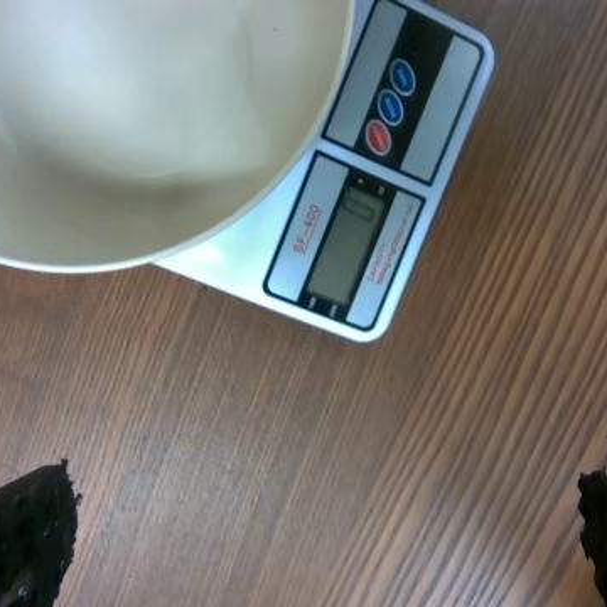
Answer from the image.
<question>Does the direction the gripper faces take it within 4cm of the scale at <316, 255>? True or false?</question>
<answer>true</answer>
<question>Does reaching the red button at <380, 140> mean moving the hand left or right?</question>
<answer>Right, that's it.</answer>
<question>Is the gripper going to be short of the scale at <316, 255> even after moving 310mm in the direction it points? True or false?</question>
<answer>false</answer>
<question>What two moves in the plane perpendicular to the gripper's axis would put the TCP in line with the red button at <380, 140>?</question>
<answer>Shift 1.7cm to the right and 3.0cm up.</answer>
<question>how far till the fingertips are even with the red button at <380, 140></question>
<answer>18.4cm along the approach axis.</answer>
